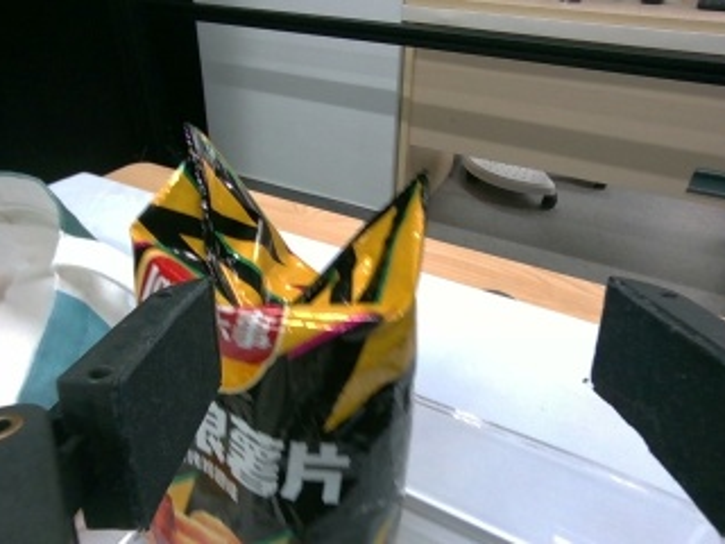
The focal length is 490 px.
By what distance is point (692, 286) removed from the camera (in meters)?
1.484

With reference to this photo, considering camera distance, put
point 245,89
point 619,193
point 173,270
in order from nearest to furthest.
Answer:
point 173,270 → point 245,89 → point 619,193

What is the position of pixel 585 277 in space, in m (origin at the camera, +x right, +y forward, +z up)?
(0.686, 1.508, -0.018)

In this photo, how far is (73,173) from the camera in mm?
1475

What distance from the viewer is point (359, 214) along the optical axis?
1.707 m

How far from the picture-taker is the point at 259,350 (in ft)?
0.426

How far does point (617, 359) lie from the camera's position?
0.092 m

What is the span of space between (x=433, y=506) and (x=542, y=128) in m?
1.276

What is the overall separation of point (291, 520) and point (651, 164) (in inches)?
54.94

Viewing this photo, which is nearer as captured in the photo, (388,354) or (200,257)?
(388,354)

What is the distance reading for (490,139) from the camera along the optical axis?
143.2 cm

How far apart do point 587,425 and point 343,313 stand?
0.866 feet

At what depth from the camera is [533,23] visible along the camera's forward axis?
1184 mm

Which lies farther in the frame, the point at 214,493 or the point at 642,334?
the point at 214,493

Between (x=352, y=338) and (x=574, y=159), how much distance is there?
1.390 meters

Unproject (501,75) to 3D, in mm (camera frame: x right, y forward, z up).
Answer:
(376, 1323, 529)

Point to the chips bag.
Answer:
(282, 307)

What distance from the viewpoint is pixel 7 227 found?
36.9 centimetres
